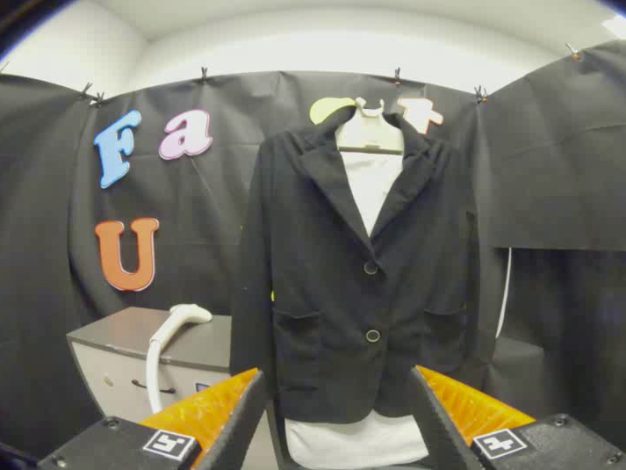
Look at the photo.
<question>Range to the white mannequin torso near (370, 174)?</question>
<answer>Approximately 19.1 inches.</answer>
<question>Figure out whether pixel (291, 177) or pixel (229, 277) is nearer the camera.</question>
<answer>Looks like pixel (291, 177).</answer>
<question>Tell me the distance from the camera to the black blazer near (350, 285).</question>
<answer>The black blazer near (350, 285) sits about 17.0 inches away.</answer>
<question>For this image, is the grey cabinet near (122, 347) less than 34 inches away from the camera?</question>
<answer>yes</answer>
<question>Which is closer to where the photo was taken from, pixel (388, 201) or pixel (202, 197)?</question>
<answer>pixel (388, 201)</answer>
